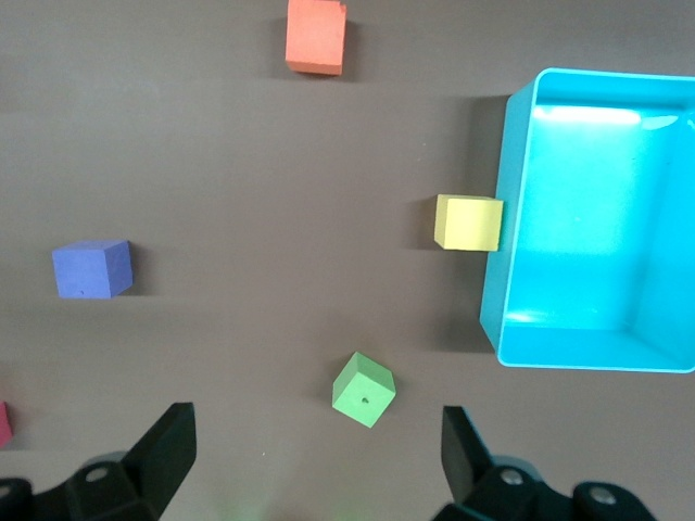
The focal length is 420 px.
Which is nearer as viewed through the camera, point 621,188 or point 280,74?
point 280,74

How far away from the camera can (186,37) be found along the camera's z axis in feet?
1.610

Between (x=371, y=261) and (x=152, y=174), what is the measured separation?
0.300 m

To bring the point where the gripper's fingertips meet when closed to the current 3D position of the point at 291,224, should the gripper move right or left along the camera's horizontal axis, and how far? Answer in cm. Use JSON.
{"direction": "left", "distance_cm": 6.5}

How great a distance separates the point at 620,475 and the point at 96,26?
95.2 centimetres

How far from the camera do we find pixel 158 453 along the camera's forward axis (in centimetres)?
12.0

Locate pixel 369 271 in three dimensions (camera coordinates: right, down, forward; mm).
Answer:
(26, 13, 561)

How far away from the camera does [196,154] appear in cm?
52.2

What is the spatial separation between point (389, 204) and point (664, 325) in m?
0.379

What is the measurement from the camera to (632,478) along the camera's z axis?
25.42 inches

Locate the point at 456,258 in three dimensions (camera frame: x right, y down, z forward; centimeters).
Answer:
(14.1, -0.4, 55.8)

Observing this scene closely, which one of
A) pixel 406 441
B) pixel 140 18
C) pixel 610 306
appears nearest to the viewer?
pixel 140 18

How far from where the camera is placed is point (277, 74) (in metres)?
0.501

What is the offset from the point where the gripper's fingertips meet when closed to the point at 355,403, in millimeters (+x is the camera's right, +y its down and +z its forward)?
(18, 123, 380)

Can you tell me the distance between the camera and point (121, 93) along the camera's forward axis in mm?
504

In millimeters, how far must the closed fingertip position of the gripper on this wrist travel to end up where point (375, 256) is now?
401

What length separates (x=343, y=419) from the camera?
2.018ft

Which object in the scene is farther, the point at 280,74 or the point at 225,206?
the point at 225,206

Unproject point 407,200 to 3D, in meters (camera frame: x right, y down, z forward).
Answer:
(0.074, -0.079, 0.539)

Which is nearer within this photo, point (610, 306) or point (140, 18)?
point (140, 18)

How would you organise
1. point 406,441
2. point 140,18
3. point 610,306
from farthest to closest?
point 406,441 → point 610,306 → point 140,18

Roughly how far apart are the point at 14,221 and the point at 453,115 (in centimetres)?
57.7

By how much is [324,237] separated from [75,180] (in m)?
0.323

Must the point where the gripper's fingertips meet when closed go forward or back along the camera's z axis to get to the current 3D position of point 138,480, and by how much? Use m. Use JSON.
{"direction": "back", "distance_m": 0.052}

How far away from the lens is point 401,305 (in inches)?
22.57

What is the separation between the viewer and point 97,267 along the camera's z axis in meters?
0.494

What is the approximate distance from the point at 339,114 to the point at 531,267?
32.2cm
